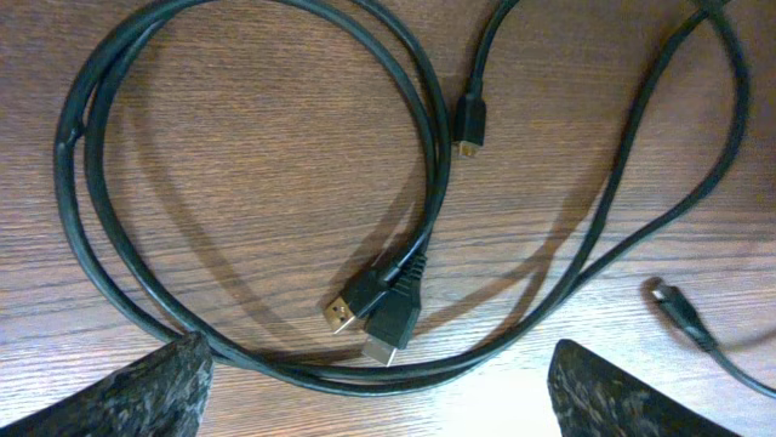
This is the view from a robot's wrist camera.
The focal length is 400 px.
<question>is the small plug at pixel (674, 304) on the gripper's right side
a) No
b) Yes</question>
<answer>b) Yes</answer>
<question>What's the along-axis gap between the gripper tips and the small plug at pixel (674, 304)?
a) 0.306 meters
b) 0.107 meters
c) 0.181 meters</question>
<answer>b) 0.107 meters</answer>
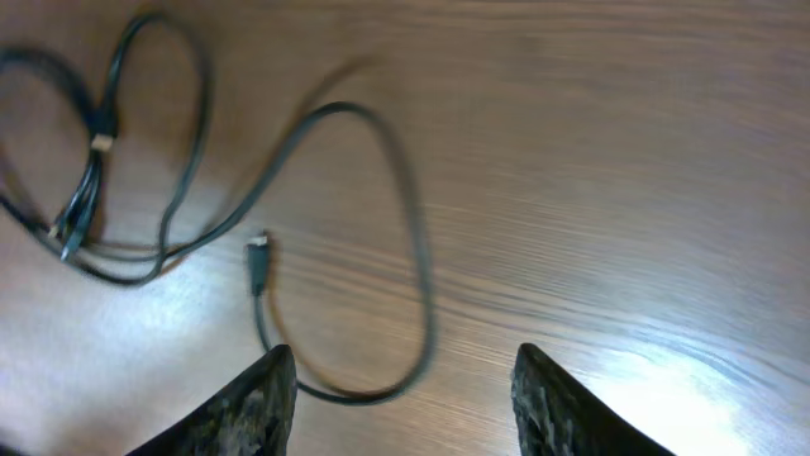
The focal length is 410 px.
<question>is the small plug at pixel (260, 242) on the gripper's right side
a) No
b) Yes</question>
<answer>a) No</answer>
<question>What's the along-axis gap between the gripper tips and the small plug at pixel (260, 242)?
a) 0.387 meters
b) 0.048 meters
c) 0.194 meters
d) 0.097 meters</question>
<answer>c) 0.194 meters</answer>
